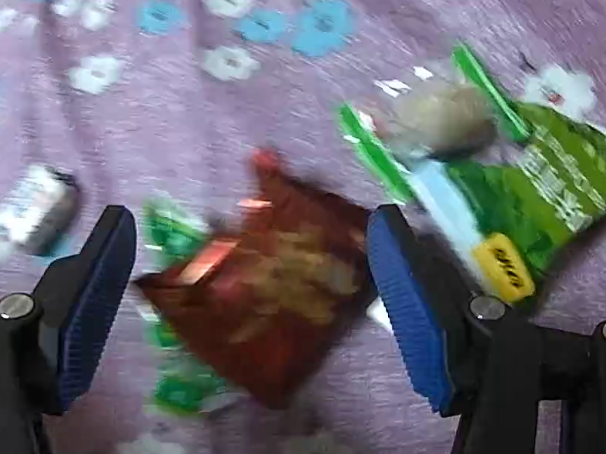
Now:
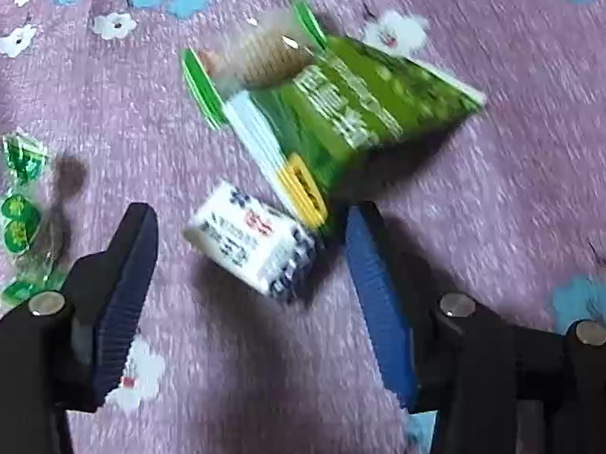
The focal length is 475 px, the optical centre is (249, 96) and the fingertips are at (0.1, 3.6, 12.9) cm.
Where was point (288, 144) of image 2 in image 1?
[494, 223]
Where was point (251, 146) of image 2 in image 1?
[441, 221]
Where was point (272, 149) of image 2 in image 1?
[467, 225]
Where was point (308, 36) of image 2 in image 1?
[488, 97]
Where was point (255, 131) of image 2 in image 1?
[446, 206]
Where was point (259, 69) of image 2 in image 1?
[452, 138]
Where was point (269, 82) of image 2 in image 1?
[456, 151]
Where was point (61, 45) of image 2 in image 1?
[162, 84]
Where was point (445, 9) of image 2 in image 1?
[601, 64]
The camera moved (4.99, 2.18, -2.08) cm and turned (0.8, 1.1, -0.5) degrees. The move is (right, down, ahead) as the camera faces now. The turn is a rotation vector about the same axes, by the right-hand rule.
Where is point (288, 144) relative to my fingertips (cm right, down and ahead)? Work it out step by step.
In image 1: (494, 223)
Lens distortion: too large to triangulate
Depth by eye ≈ 12.8 cm
Right of the camera = (x - centre x) × depth / focal length = (288 - 249) × 12.8 / 475 = 1.1 cm
Down from the camera = (y - centre y) × depth / focal length = (144 - 96) × 12.8 / 475 = 1.3 cm
Offset = (right, down, depth) - fingertips = (1.1, 1.3, 12.8) - (0.1, 3.6, 12.9) = (1.0, -2.3, -0.1) cm
Between the fingers? no
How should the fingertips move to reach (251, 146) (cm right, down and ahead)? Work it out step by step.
In image 1: (441, 221)
Lens distortion: too large to triangulate
Depth by eye ≈ 13.9 cm
Right of the camera = (x - centre x) × depth / focal length = (251 - 249) × 13.9 / 475 = 0.1 cm
Down from the camera = (y - centre y) × depth / focal length = (146 - 96) × 13.9 / 475 = 1.5 cm
Offset = (right, down, depth) - fingertips = (0.1, 1.5, 13.9) - (0.1, 3.6, 12.9) = (0.0, -2.1, 1.0) cm
Between the fingers? no
